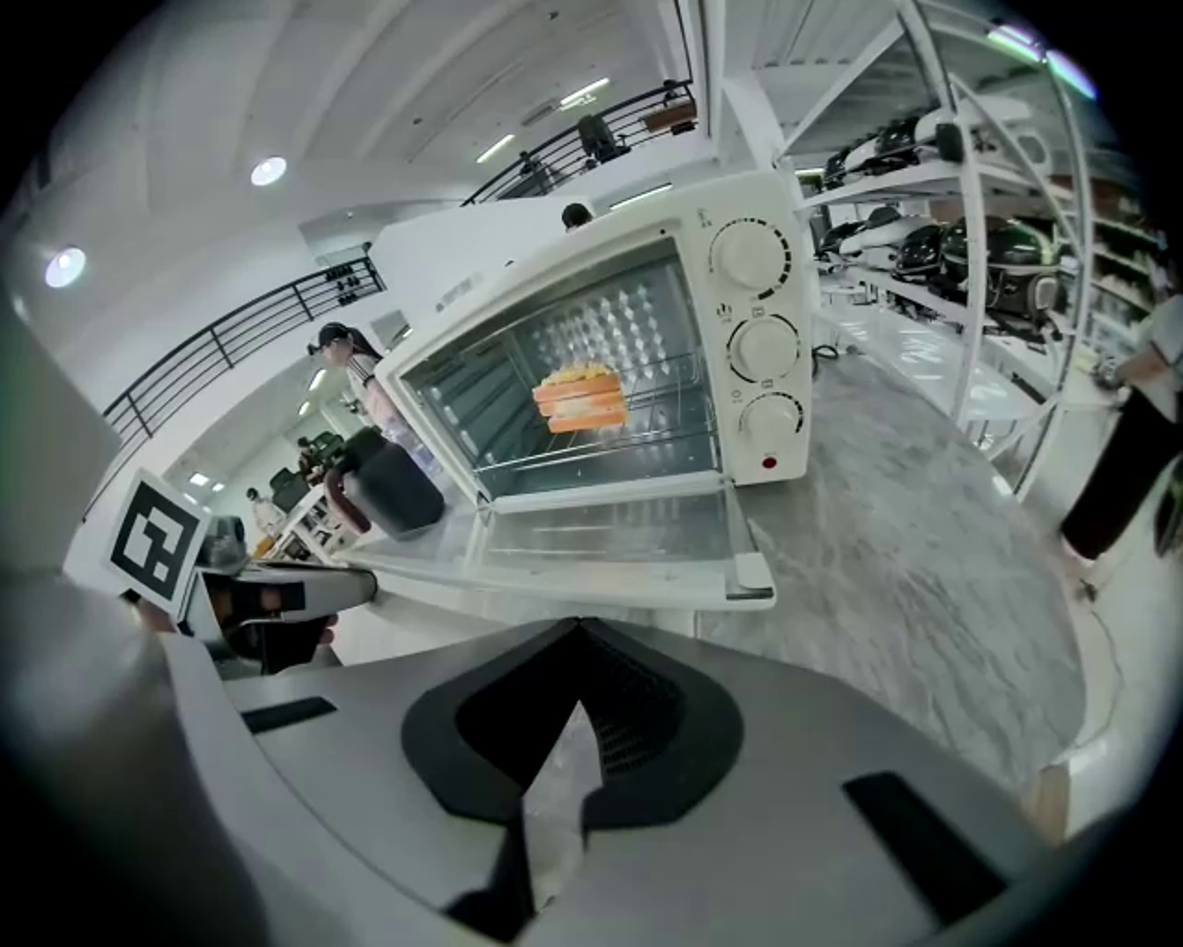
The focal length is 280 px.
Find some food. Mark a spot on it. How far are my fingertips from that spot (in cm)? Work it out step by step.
Where the fingertips would meet: pixel (566, 606), depth ≈ 10.7 cm
Food: pixel (577, 396), depth ≈ 29.7 cm
Forward = object depth - fingertip depth = 29.7 - 10.7 = 19.0 cm
Right of the fingertips ≈ 0.0 cm
Down from the fingertips ≈ -14.1 cm
Distance = sqrt(forward^2 + right^2 + down^2) = sqrt(19.0^2 + 0.0^2 + (-14.1)^2) = 23.7 cm
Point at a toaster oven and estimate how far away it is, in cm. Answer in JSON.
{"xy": [668, 287], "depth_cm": 35.3}
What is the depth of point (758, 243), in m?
0.120
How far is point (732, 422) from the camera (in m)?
0.213
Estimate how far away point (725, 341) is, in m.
0.174
